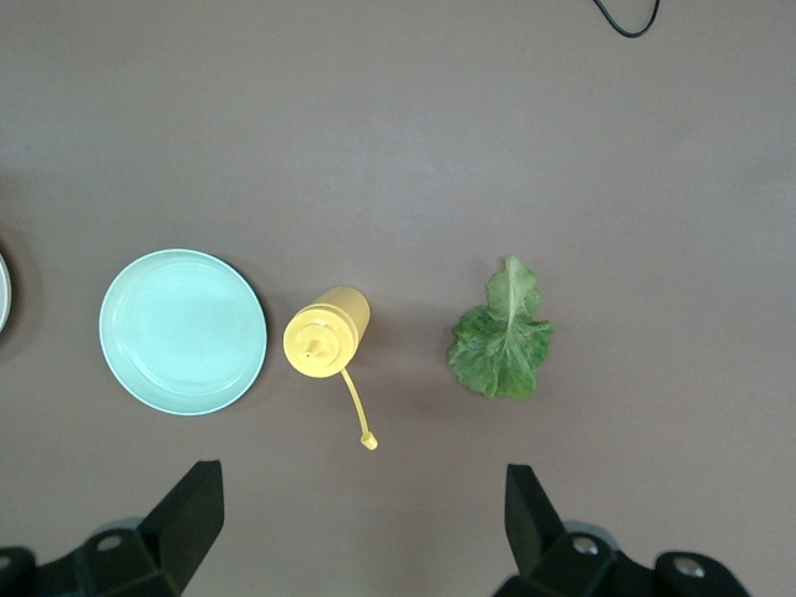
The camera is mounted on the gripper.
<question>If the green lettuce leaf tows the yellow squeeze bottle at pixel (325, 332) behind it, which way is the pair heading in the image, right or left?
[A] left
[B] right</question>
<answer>B</answer>
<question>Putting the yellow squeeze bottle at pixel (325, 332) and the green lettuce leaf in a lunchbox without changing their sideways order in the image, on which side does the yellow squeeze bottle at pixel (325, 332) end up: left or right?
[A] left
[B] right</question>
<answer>A</answer>
